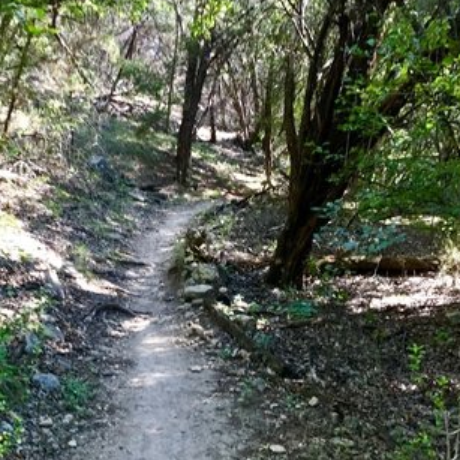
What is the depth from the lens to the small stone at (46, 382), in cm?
571.1
